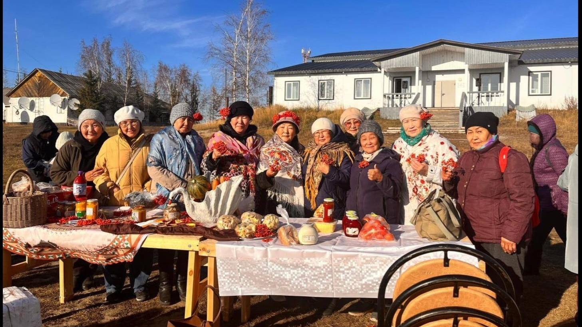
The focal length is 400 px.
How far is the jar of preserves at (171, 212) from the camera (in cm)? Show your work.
Edges: (171, 202), (171, 221)
Actual size ≈ 15.8 cm
Size in pixels = 221 - 202 = 19 px
Distance = focal length × actual size / size in pixels = 400 × 15.8 / 19 = 332.6 cm
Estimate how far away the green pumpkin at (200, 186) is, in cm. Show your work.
Edges: (187, 181), (204, 198)
Actual size ≈ 19.2 cm
Size in pixels = √((204 - 187)² + (198 - 181)²) = 24 px
Distance = focal length × actual size / size in pixels = 400 × 19.2 / 24 = 320.0 cm
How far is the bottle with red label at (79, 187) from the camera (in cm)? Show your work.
Edges: (79, 171), (80, 201)
Actual size ≈ 26.7 cm
Size in pixels = √((80 - 79)² + (201 - 171)²) = 30 px
Distance = focal length × actual size / size in pixels = 400 × 26.7 / 30 = 356.0 cm
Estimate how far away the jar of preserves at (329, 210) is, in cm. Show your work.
Edges: (328, 198), (328, 222)
Actual size ≈ 19.6 cm
Size in pixels = 222 - 198 = 24 px
Distance = focal length × actual size / size in pixels = 400 × 19.6 / 24 = 326.7 cm
